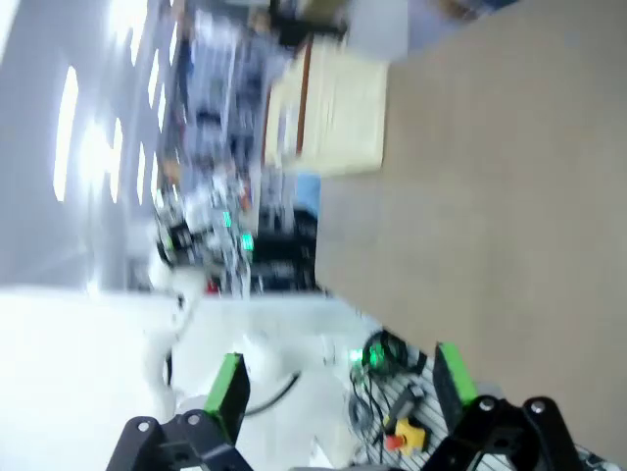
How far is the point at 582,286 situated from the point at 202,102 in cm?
457.4

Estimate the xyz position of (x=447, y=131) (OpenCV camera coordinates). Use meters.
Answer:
(0.253, -0.204, 0.574)

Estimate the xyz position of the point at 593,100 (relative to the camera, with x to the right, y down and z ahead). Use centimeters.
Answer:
(33.8, -17.2, 28.9)

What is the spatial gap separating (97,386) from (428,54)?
66.10 inches

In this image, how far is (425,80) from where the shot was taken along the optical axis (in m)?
0.617

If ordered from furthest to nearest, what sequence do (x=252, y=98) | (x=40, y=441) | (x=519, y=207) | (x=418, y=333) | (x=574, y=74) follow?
(x=252, y=98), (x=40, y=441), (x=418, y=333), (x=519, y=207), (x=574, y=74)

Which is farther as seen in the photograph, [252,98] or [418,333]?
[252,98]

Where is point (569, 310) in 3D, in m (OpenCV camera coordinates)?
(0.321, 0.076, 0.342)

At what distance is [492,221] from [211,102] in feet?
14.302

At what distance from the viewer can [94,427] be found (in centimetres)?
127.2

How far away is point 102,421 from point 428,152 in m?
1.628

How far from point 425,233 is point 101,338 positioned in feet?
4.574

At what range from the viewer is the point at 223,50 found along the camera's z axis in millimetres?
4014

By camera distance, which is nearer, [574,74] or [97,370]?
[574,74]

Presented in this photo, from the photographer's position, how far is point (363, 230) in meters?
0.879

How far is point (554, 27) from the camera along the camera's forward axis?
31.6cm

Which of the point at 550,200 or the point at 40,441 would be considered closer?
the point at 550,200

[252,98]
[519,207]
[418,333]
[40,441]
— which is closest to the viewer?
[519,207]

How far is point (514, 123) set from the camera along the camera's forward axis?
425 millimetres

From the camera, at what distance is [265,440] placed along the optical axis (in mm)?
1400

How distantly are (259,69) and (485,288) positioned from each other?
436.2 centimetres

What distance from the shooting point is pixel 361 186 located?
88.3 centimetres

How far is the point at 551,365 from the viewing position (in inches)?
14.14
